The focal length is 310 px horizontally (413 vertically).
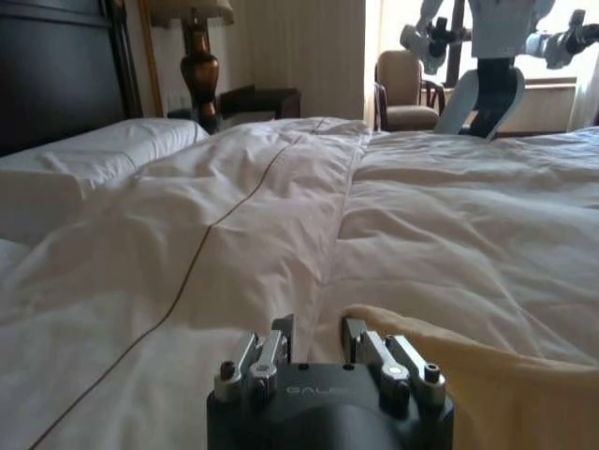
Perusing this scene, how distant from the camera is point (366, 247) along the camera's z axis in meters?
0.493

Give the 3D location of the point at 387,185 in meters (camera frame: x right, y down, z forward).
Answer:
(0.206, -0.081, 0.754)

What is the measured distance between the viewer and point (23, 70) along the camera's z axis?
1001mm

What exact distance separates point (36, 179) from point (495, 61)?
5.500ft

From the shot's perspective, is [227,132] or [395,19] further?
[395,19]

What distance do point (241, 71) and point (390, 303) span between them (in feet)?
9.200

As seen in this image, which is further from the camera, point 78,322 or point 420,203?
point 420,203

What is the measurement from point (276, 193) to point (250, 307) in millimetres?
291

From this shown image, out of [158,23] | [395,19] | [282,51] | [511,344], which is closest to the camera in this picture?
[511,344]

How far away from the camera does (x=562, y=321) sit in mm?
368

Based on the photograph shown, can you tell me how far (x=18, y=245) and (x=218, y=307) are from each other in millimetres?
548

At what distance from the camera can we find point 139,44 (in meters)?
1.538

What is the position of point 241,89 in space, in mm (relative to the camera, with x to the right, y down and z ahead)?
(-576, -955, 2782)

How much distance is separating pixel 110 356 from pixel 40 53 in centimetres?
118.5

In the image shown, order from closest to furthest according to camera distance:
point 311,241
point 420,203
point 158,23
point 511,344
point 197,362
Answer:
point 197,362 < point 511,344 < point 311,241 < point 420,203 < point 158,23

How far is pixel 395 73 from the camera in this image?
3.231 m

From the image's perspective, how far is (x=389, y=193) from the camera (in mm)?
691

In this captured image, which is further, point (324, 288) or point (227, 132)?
point (227, 132)

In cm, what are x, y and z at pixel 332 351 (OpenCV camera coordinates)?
(3.3, 10.6, 35.1)

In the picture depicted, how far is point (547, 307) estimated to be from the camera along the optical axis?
387mm

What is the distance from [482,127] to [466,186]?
2.867ft

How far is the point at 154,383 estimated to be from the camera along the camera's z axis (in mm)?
252

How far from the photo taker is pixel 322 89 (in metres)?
3.015
